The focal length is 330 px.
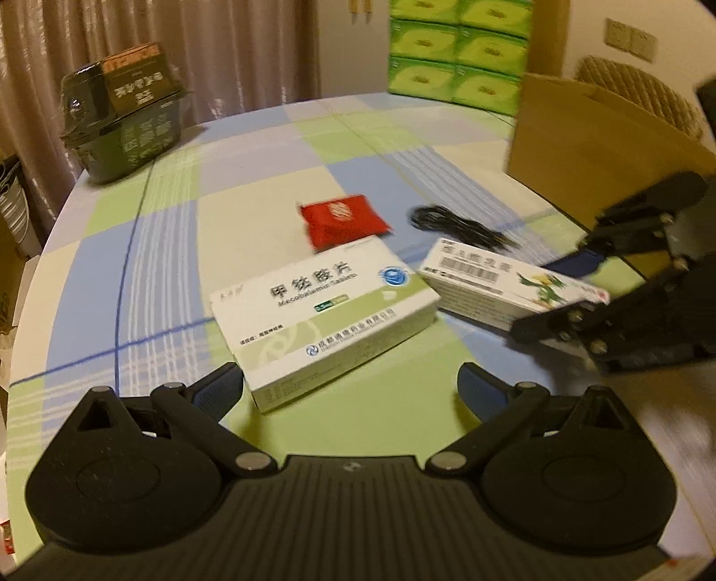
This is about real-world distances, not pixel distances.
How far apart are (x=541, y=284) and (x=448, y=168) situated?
225 millimetres

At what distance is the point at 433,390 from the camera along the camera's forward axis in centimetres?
17.6

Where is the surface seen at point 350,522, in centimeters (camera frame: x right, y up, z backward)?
(0.0, -3.9, -4.5)

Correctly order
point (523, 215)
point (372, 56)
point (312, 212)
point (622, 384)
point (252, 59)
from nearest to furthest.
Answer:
point (622, 384) → point (312, 212) → point (523, 215) → point (372, 56) → point (252, 59)

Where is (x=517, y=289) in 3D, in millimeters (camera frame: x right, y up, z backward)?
(99, -3, -182)

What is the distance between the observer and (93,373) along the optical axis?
174 millimetres

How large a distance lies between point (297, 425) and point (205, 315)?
10.2cm

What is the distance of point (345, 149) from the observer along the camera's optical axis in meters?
0.39

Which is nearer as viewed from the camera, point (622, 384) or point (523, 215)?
point (622, 384)

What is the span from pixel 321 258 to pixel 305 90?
1.37m

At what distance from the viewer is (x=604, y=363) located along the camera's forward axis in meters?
0.12

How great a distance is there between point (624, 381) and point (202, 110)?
1522 mm

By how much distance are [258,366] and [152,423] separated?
0.253 ft

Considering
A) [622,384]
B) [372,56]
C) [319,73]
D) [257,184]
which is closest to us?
[622,384]

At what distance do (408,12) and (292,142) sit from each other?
1.211 ft

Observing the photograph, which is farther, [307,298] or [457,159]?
[457,159]

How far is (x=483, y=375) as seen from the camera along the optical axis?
120 millimetres

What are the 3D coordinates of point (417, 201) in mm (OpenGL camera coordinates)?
(62, 79, -307)

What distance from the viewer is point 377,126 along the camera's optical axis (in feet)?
1.49

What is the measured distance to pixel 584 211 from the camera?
0.912 feet

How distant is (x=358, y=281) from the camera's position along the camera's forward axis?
0.20 meters

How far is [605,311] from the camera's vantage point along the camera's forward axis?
12.3cm
